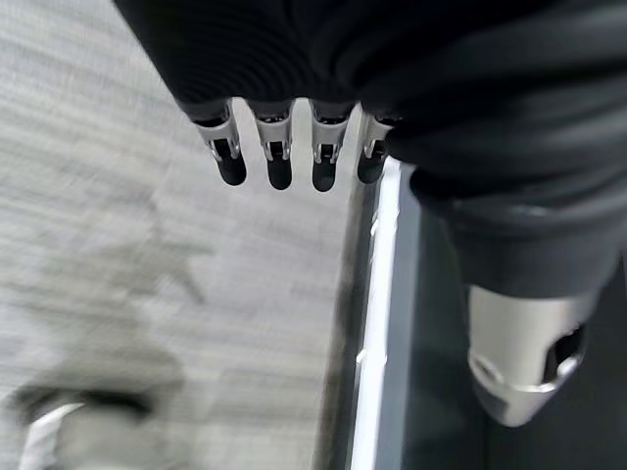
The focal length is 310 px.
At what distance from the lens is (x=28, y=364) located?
489 mm

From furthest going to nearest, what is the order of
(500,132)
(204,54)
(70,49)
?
(70,49)
(204,54)
(500,132)

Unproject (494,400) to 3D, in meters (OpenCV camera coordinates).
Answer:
(0.051, 0.043, 0.089)

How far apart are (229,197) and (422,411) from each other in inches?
23.82

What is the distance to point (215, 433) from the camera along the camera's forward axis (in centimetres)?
58.5

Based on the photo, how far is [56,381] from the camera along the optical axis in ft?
1.642

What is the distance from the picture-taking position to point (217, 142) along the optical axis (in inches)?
5.53

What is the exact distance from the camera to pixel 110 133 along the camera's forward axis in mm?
599

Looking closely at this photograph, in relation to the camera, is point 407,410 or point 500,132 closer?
point 500,132

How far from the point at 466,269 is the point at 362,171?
128mm

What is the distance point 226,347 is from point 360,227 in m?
0.421

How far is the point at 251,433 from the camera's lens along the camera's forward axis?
24.12 inches

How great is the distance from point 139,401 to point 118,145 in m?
0.485

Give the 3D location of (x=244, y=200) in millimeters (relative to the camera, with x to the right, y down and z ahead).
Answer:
(-170, -119, 688)

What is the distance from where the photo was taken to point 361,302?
2.108 feet

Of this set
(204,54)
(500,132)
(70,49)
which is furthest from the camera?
(70,49)

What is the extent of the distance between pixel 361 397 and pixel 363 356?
0.233 ft

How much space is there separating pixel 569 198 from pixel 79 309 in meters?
0.672

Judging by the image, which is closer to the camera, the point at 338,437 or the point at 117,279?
the point at 117,279

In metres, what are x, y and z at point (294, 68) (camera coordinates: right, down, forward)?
(-0.006, -0.041, 0.067)

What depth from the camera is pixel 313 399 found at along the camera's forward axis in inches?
26.75

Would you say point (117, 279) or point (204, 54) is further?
point (117, 279)

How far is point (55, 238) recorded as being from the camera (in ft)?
1.752
